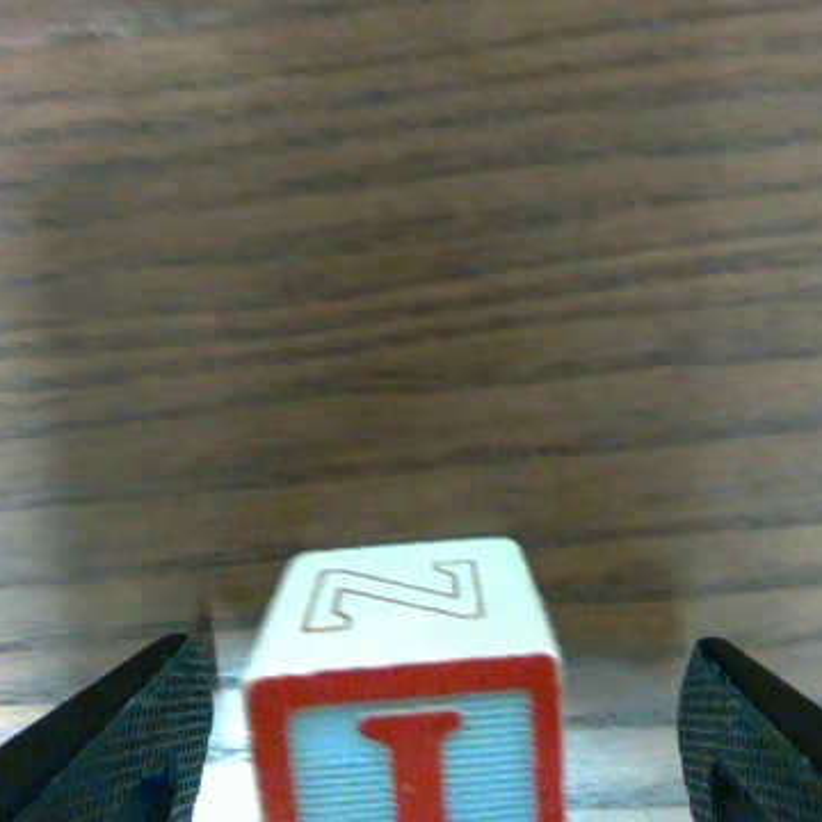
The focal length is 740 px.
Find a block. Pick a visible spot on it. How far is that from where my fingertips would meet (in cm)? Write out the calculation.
Where the fingertips would meet: pixel (432, 673), depth ≈ 9.5 cm
Block: pixel (405, 658), depth ≈ 6.7 cm
Ahead = object depth − fingertip depth = 6.7 − 9.5 = -2.8 cm
Right of the fingertips ≈ -0.2 cm
Down from the fingertips ≈ -1.1 cm
Straight-line distance = √(ahead² + right² + down²) = √((-2.8)² + (-0.2)² + (-1.1)²) = 3.0 cm
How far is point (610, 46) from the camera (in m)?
0.090
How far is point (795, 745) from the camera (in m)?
0.066
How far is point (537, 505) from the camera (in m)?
0.099
